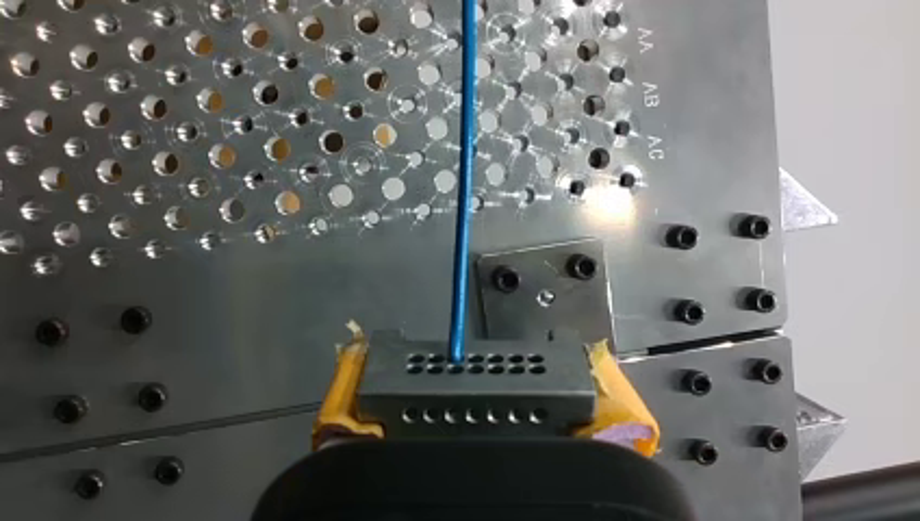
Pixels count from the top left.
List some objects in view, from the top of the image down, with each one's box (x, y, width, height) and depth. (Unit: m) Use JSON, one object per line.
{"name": "black bolt", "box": [738, 215, 34, 24], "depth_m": 0.258}
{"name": "black bolt", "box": [666, 226, 33, 24], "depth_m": 0.255}
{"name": "small metal plate", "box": [475, 241, 139, 102], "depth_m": 0.255}
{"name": "black bolt", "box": [566, 254, 33, 26], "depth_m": 0.252}
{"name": "black bolt", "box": [493, 265, 28, 28], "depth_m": 0.251}
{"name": "black bolt", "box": [744, 289, 33, 24], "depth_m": 0.266}
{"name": "black bolt", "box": [673, 300, 32, 26], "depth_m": 0.263}
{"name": "black bolt", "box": [122, 306, 30, 28], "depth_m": 0.244}
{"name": "black bolt", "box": [35, 319, 34, 28], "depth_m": 0.242}
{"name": "small metal plate", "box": [623, 336, 178, 185], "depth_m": 0.278}
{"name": "black bolt", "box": [751, 360, 32, 24], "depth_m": 0.267}
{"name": "black bolt", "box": [681, 371, 31, 24], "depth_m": 0.268}
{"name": "black bolt", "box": [137, 384, 32, 28], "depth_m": 0.249}
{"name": "black bolt", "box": [52, 395, 37, 28], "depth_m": 0.246}
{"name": "black bolt", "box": [759, 428, 31, 26], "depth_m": 0.275}
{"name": "black bolt", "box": [690, 441, 28, 26], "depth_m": 0.273}
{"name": "black bolt", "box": [154, 458, 30, 28], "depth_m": 0.254}
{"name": "black bolt", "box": [74, 471, 32, 28], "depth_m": 0.251}

